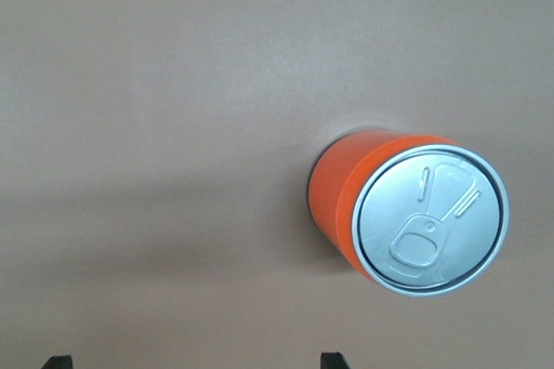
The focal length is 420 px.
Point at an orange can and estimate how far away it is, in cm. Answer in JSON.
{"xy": [411, 206], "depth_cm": 46.8}
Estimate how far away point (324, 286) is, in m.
0.676
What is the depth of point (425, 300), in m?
0.680
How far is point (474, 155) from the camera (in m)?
0.453
